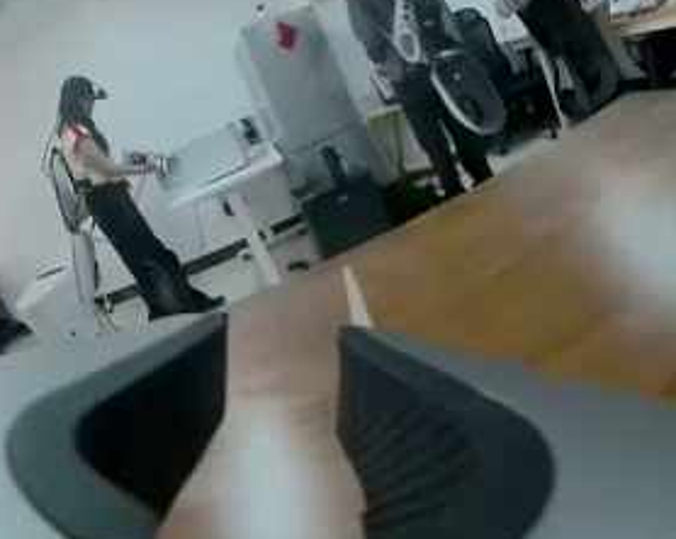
Prompt: If I drew a straight line from point <171, 88> to point <417, 154>, how long would it be? Answer in cm.
Response: ~189cm

Prompt: Tell me if point <176, 35> is farther away than point <249, 392>. Answer yes or no.
Response: yes

Prompt: nearer the camera? point <23, 66> or point <18, 224>
Response: point <23, 66>

Prompt: Compute the depth of point <166, 224> in camera coordinates. Answer in cm.
Response: ~270cm

Prompt: So how far away from us is point <171, 88> in this picture? Answer in cm.
Response: ~229cm

Prompt: Tell me if point <417, 154> is nearer to the camera than 100cm. Answer yes or no.
Response: no

